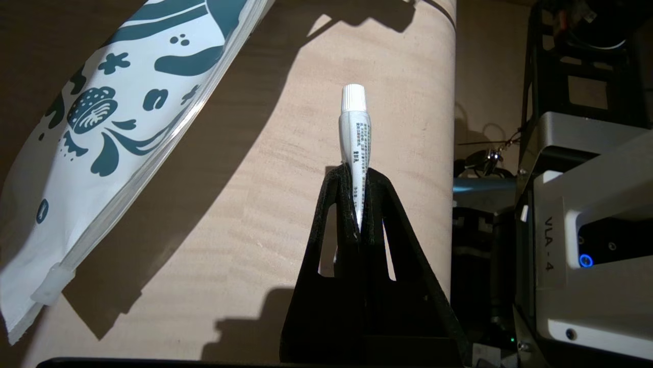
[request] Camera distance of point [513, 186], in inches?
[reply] 30.4 in
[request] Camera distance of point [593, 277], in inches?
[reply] 12.2 in
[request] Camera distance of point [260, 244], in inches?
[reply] 7.2 in
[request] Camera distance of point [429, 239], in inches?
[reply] 7.8 in
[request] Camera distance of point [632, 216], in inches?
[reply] 16.0 in
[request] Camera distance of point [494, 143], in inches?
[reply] 43.5 in
